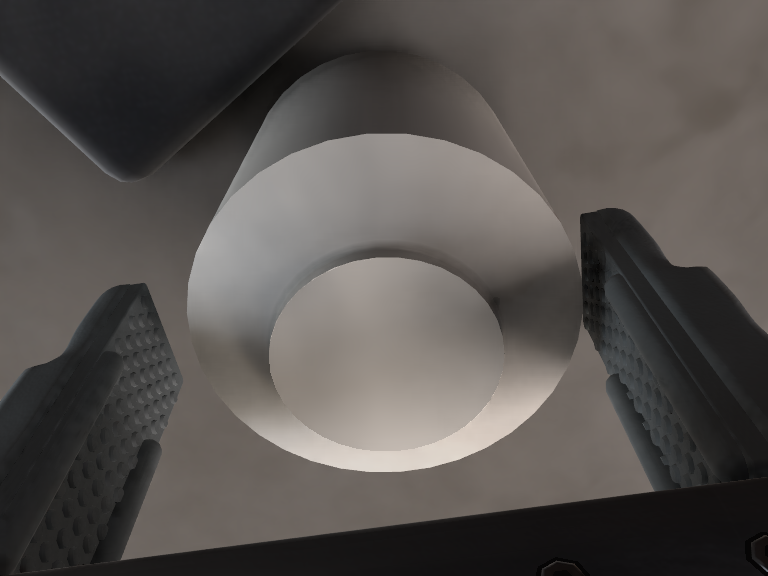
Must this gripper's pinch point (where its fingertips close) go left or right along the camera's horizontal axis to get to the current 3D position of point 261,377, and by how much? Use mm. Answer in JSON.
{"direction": "left", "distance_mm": 20}

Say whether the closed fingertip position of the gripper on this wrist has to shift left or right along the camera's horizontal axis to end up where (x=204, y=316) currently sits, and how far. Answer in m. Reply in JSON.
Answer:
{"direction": "left", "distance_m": 0.030}

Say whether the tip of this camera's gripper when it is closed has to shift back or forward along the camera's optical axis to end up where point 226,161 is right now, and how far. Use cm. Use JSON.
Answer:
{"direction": "forward", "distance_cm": 4.7}

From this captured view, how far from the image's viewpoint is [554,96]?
7.58 inches

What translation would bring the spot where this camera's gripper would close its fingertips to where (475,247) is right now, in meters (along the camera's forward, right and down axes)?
(-0.037, 0.019, -0.010)

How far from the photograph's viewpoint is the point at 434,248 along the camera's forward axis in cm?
11.5

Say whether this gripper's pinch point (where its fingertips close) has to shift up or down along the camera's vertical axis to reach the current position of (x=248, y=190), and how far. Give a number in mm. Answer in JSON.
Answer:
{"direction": "up", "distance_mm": 20}

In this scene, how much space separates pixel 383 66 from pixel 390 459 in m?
0.091

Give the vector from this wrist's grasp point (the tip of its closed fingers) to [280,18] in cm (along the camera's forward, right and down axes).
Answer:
(1.0, -2.2, -6.8)

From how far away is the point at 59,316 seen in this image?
0.225 m

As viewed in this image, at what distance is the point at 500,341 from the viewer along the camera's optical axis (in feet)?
0.389

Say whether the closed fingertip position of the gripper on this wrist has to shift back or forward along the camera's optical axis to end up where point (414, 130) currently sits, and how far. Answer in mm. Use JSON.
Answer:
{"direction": "back", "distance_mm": 38}

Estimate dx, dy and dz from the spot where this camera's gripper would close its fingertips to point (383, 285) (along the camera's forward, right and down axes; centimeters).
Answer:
(-4.1, 0.3, -0.4)

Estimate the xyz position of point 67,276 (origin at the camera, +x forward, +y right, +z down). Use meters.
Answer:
(0.218, -0.102, -0.004)

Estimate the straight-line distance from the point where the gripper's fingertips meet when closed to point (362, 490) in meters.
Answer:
0.136

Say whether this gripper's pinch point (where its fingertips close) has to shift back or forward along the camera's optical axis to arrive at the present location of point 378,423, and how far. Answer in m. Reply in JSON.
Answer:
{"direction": "back", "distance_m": 0.026}

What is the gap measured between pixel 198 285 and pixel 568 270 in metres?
0.068

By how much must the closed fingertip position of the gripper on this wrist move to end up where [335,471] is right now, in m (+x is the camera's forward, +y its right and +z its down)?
(0.107, -0.015, 0.067)

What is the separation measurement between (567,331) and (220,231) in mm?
68

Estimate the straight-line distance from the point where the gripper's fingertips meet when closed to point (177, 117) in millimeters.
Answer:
73
